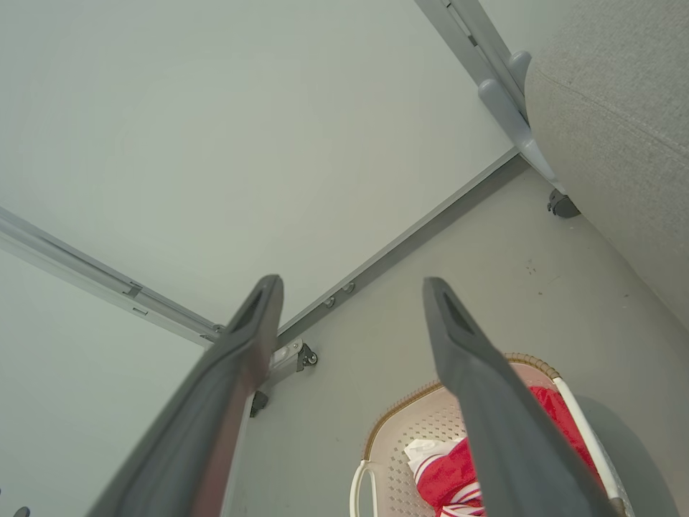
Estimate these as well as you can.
<question>Can you tell how far the spot at pixel [213, 268] is from the camera?
1. 95.3 cm
2. 192.5 cm
3. 388.9 cm
4. 47.2 cm</question>
<answer>1</answer>
<question>So how far away from us is the spot at pixel [258, 197] in this picture?
1. 82.3 cm
2. 176.6 cm</question>
<answer>1</answer>
<question>Depth reading at the spot at pixel [497, 158]?
1. 345.2 cm
2. 162.7 cm
3. 76.7 cm</question>
<answer>3</answer>
<question>Which is nearest the camera out of the spot at pixel [40, 309] and the spot at pixel [577, 332]?
1. the spot at pixel [40, 309]
2. the spot at pixel [577, 332]</question>
<answer>2</answer>
<question>What's the distance to the spot at pixel [95, 105] from the camera position?
1. 68.7 cm
2. 16.1 cm
3. 33.2 cm
4. 7.8 cm</question>
<answer>1</answer>
<question>How much distance lies between the spot at pixel [95, 105] and the spot at pixel [258, 197], point to point?
1. 54.1 cm
2. 36.8 cm
3. 25.0 cm</question>
<answer>2</answer>
